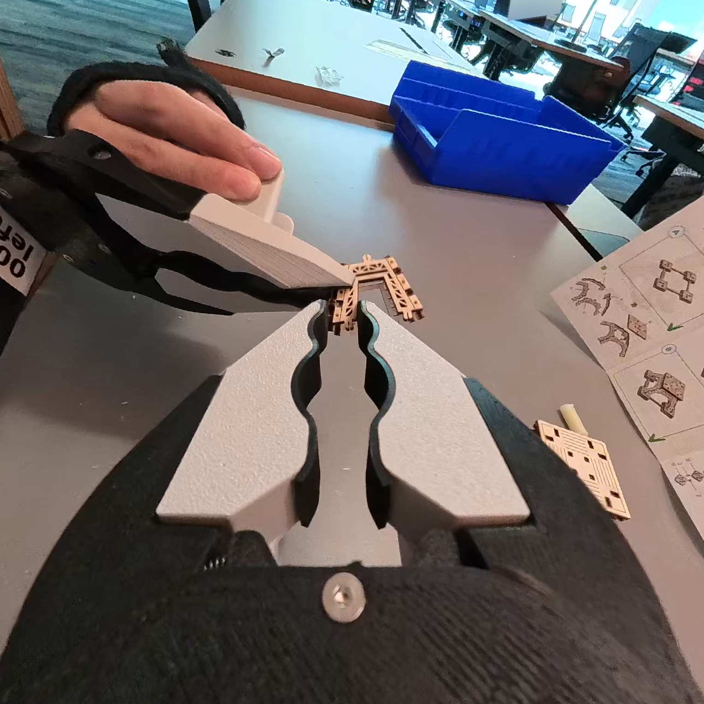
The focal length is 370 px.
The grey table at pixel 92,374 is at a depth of 21.8 centimeters.
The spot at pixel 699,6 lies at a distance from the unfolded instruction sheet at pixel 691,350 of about 711.8 centimeters.
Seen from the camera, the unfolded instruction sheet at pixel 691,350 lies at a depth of 30.0 centimeters.
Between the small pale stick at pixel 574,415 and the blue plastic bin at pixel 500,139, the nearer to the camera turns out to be the small pale stick.
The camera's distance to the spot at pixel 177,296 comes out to 19.0 centimeters.
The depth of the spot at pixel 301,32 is 87.1 centimeters.
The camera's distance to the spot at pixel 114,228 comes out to 15.8 centimeters.
